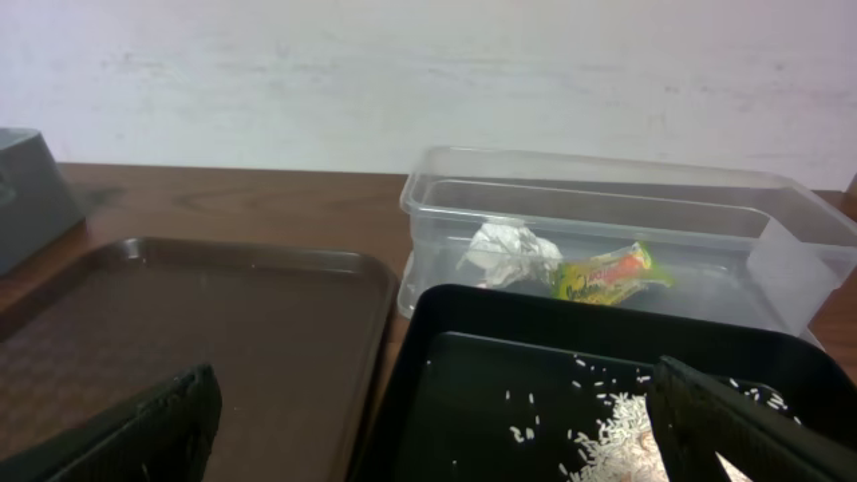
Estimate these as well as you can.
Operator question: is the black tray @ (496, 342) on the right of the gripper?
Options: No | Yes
Yes
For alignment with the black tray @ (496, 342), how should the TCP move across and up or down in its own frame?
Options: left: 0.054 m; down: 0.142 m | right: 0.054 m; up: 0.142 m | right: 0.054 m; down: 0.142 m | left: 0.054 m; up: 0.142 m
right: 0.054 m; down: 0.142 m
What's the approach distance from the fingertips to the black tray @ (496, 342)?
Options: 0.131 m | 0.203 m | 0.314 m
0.203 m
